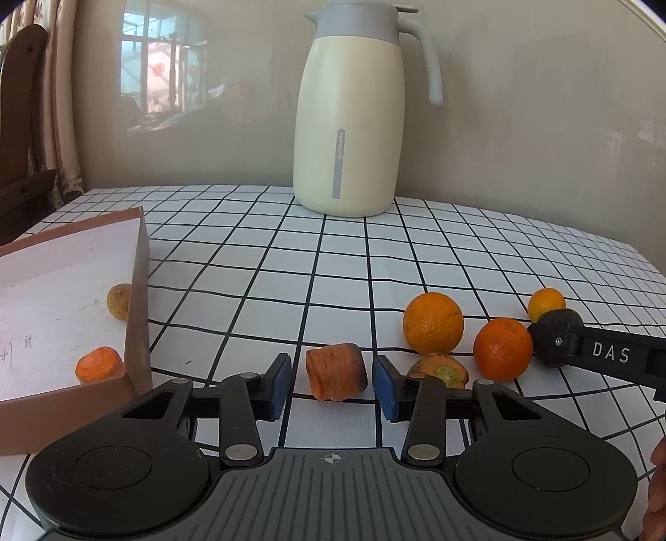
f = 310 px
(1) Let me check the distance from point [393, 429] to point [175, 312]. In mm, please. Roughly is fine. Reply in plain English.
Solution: Roughly 164 millimetres in a straight line.
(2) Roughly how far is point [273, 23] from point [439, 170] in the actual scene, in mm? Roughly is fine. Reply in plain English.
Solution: The distance is about 352 millimetres.
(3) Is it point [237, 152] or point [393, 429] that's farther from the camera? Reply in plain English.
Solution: Probably point [237, 152].
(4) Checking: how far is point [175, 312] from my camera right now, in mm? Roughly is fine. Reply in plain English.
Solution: That's 203 millimetres.
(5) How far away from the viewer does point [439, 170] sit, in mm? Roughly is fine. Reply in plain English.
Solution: Depth: 448 millimetres.
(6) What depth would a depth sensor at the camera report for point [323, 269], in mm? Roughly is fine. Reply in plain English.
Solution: Close to 264 millimetres.
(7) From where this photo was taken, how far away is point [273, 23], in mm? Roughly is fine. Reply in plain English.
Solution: Approximately 333 millimetres.
